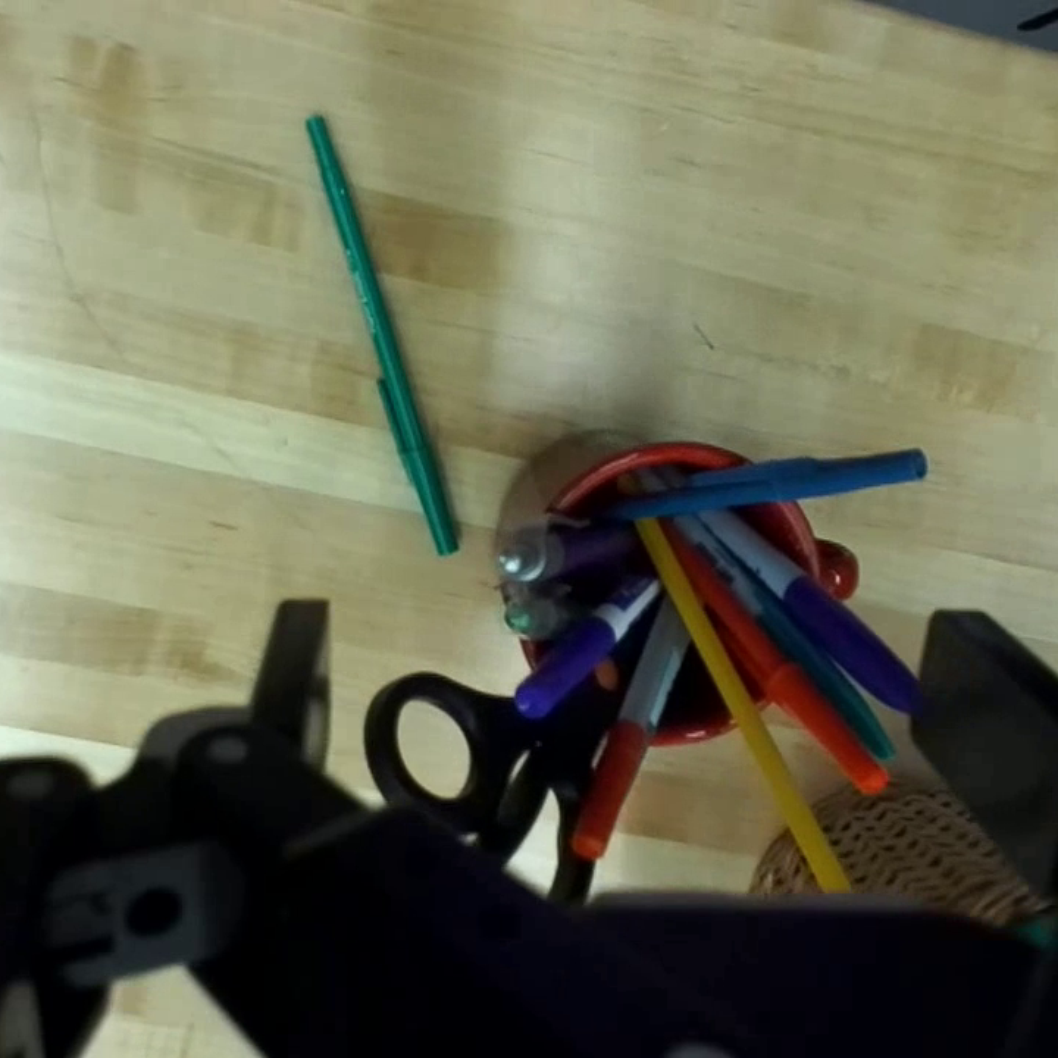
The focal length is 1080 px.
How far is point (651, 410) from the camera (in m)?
0.39
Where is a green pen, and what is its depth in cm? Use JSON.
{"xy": [379, 324], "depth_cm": 36.8}
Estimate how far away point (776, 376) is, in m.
0.39
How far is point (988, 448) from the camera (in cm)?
40.2
